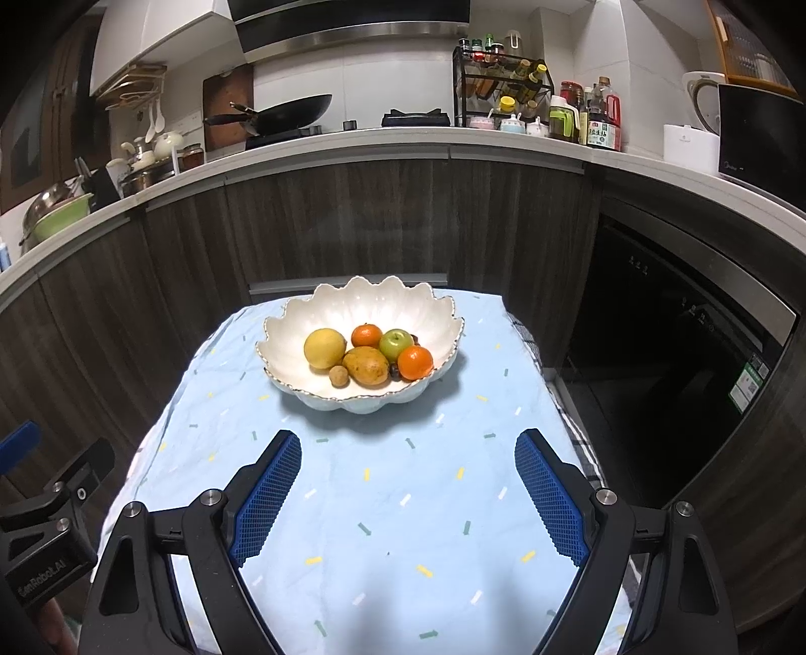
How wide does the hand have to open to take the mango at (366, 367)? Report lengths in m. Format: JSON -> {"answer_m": 0.065}
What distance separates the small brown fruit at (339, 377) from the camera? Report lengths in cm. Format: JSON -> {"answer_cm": 39.4}
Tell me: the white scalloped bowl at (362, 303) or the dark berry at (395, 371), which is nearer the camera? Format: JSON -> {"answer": "dark berry"}
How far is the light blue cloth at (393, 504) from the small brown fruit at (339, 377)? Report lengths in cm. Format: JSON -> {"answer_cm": 18.1}
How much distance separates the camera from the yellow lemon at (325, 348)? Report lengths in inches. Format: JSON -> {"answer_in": 15.9}
